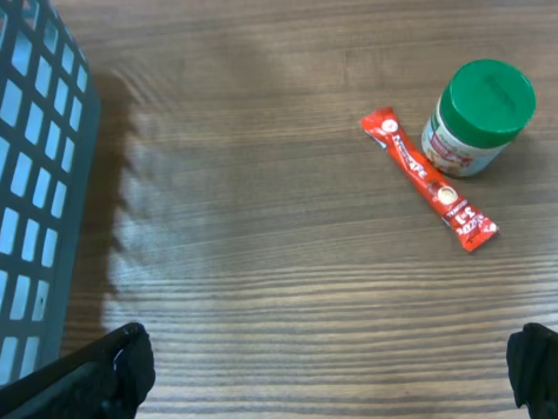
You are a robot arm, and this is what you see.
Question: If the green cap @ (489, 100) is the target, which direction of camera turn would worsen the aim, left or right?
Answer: Left.

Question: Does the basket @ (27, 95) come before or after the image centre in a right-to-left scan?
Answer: After.

